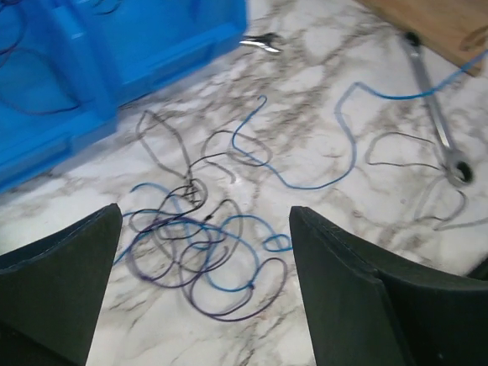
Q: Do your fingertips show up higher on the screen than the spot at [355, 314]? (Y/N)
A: Y
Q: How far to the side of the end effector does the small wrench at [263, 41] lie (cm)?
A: 5.7 to the right
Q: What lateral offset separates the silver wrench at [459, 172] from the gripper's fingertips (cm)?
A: 31.0 to the right
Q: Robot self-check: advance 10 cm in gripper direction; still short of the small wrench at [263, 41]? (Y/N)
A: Y
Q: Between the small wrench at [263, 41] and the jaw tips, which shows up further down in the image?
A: the jaw tips
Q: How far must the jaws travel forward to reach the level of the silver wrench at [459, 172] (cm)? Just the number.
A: 18.7
